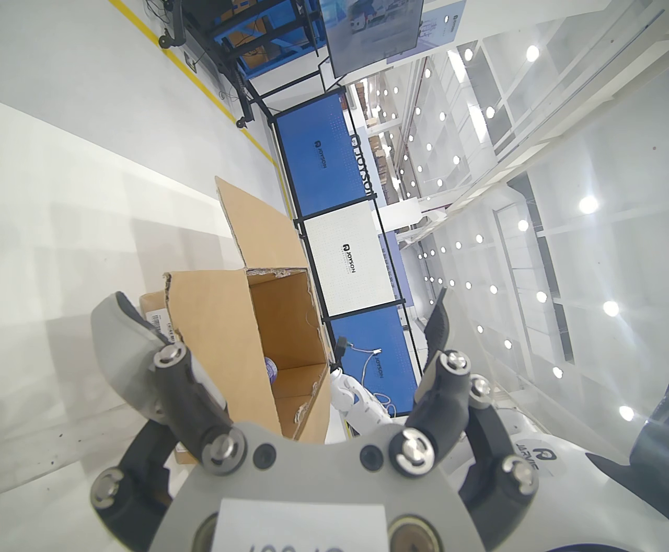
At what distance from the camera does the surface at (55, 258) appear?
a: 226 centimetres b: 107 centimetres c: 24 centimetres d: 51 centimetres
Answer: c
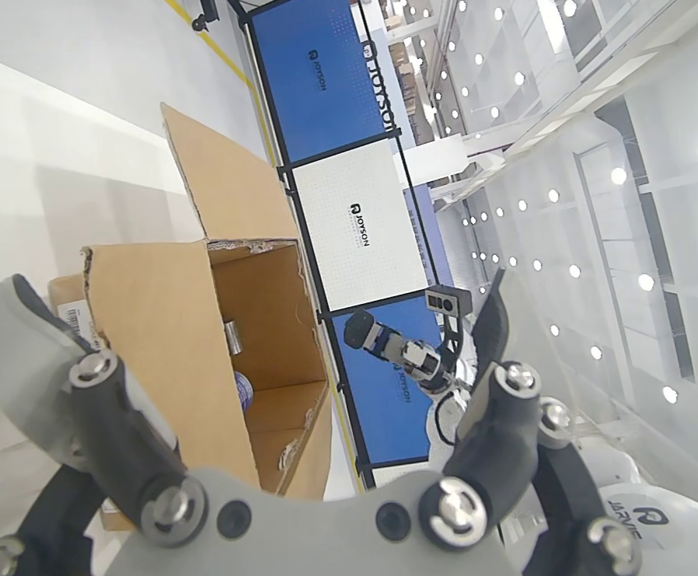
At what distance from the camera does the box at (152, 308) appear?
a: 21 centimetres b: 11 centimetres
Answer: a
